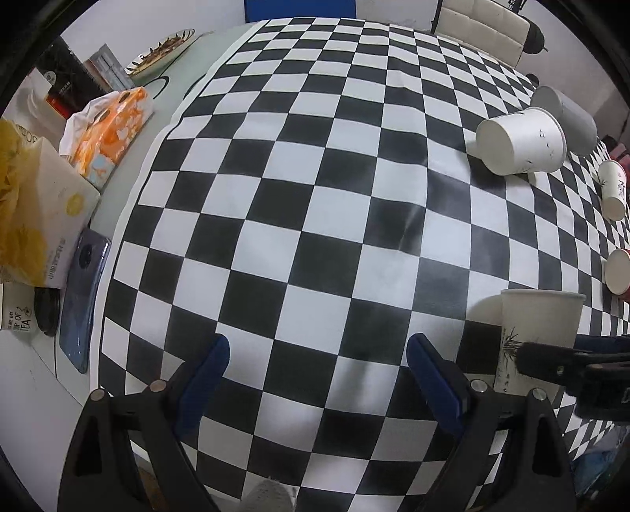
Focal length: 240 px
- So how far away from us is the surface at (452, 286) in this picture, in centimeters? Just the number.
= 15.0
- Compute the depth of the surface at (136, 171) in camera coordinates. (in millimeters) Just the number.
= 201
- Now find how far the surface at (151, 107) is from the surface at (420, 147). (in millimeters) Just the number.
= 330
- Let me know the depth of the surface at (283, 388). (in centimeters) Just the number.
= 14.3
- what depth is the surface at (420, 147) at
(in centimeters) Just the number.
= 17.7
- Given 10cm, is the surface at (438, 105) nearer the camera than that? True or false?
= false
